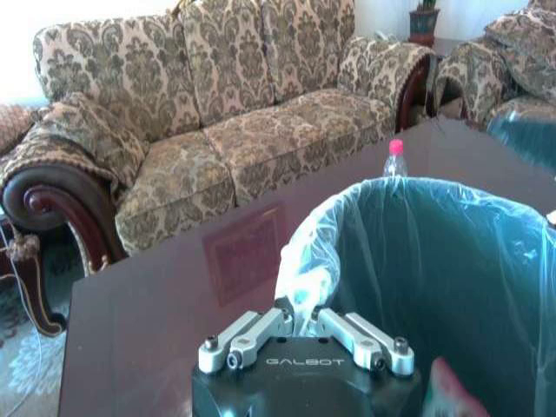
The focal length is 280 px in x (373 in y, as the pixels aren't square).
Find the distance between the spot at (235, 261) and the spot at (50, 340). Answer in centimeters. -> 116.4 centimeters.
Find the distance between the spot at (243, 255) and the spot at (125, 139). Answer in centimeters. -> 93.7 centimeters.
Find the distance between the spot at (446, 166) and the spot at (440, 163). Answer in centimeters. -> 2.5 centimeters.
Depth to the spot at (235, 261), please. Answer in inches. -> 32.2 inches.
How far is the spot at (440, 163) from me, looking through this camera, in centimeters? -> 109.2 centimeters.
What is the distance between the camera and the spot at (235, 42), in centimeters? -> 182.0 centimeters.
